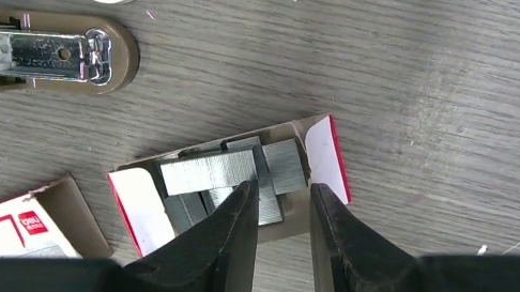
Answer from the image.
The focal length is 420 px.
Does the stapler near column 6, row 48 lie closer than 78 mm to the tips of the claw? Answer yes or no. -> No.
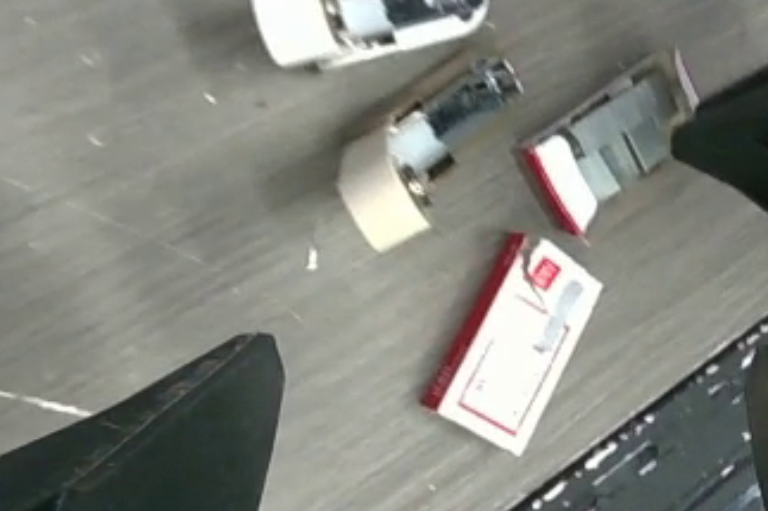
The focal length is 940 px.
Does the red-and-white box near column 500, row 374 lie closer than 72 mm to the tips of the claw? Answer yes or no. -> No.
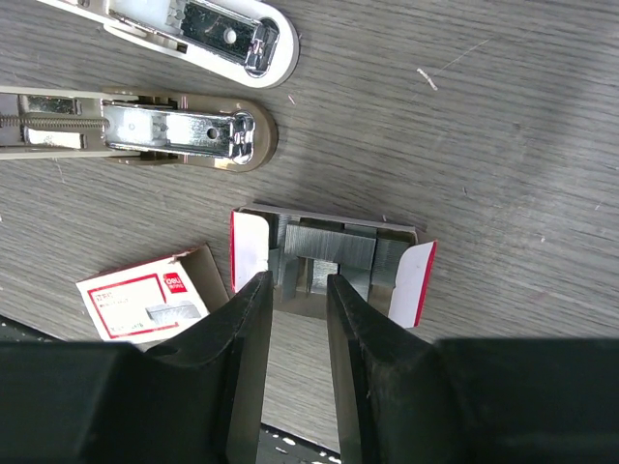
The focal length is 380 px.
Does the stapler near column 128, row 126 lie closer than 200 mm to the tips of the claw? Answer yes or no. -> Yes.
